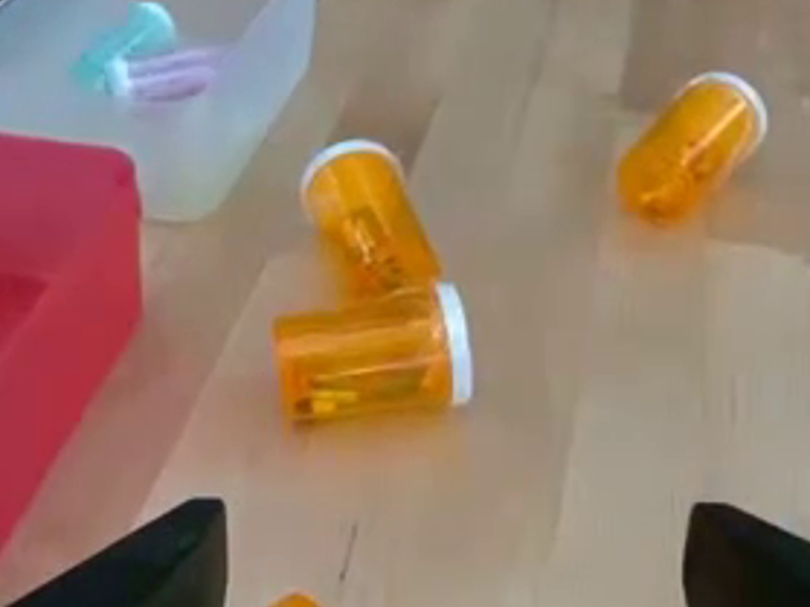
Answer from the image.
If a person described the orange bottle seen at (355, 201) as being to the left of the yellow bottle seen at (698, 143) here, did they make an error?
A. no
B. yes
Answer:
A. no
Suppose someone pokes the yellow bottle seen at (698, 143) so it slides left in the picture; does it go away from the centre or toward the centre of the frame?
A. away from the centre
B. toward the centre
Answer:
B. toward the centre
